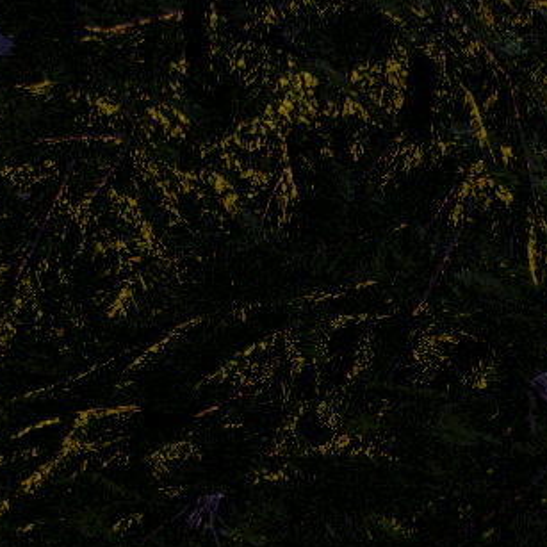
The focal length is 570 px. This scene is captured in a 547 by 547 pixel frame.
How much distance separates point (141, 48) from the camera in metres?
1.49

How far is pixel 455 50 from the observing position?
0.99 m

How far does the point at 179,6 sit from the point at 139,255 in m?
0.70

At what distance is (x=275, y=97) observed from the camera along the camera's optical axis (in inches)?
57.6

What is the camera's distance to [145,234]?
1.25 metres

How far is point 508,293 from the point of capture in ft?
3.87

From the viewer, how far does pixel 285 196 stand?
55.8 inches

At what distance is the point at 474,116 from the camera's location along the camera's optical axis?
84cm

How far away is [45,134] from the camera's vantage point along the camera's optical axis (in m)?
1.22

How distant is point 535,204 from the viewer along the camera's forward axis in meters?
0.94

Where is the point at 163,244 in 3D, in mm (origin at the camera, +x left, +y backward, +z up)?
(229, -1258, 49)

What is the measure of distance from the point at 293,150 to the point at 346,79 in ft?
0.75

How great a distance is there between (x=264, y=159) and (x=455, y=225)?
48 centimetres

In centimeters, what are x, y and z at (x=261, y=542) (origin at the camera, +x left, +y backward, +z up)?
(2, -114, -57)

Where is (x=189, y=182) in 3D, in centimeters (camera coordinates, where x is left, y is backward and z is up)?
(18, -136, 19)
